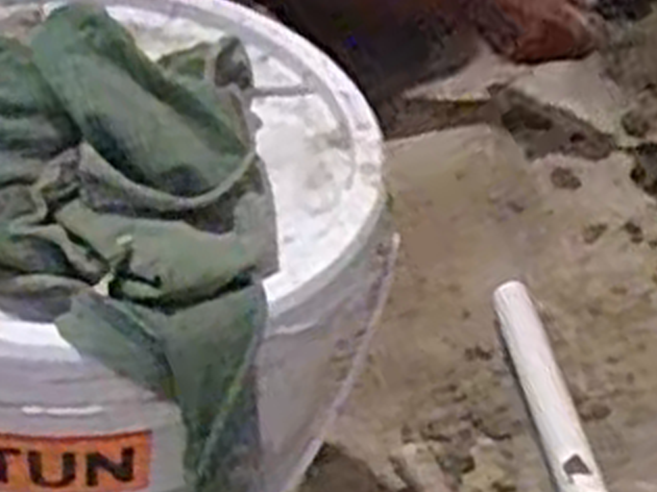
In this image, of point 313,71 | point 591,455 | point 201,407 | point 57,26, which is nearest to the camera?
point 201,407

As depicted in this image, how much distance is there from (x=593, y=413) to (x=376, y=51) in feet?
1.74

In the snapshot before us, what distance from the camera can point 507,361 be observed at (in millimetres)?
1069

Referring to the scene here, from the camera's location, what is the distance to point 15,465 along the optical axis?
58.3 centimetres

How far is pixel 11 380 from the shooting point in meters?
0.53

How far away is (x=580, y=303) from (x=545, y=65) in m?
0.35

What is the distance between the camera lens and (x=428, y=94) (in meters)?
1.39

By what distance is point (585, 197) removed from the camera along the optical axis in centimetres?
125.6

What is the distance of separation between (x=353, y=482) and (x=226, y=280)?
1.416 ft

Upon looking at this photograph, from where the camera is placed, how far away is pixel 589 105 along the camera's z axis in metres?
1.36

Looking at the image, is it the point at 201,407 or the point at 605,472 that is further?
the point at 605,472

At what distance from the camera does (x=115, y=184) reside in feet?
1.87

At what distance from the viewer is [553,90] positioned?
138.7cm

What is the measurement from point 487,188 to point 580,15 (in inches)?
9.23

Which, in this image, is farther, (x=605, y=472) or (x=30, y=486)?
(x=605, y=472)

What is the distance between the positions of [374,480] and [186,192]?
17.08 inches

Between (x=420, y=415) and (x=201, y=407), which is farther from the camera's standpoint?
(x=420, y=415)

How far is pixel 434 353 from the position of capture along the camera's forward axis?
41.26 inches

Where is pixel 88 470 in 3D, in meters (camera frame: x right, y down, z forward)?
(-0.107, 0.100, 0.583)

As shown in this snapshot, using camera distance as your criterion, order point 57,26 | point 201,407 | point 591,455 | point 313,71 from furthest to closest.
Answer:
point 591,455 → point 313,71 → point 57,26 → point 201,407

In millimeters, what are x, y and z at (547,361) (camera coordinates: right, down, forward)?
(170, 90, 1044)

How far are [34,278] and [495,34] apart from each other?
3.012 ft

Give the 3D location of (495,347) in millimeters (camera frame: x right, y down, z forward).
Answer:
(134, 81, 1075)
